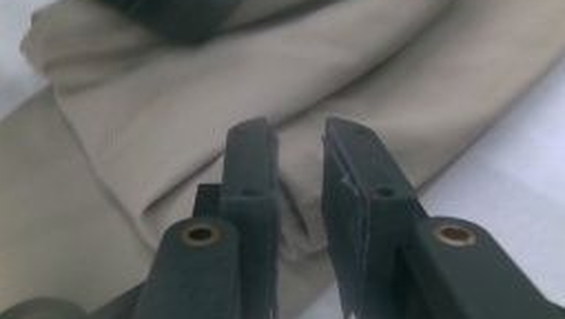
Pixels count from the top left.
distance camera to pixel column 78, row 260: 13.1 centimeters
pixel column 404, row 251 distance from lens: 7.2 centimeters
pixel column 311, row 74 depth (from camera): 11.7 centimeters
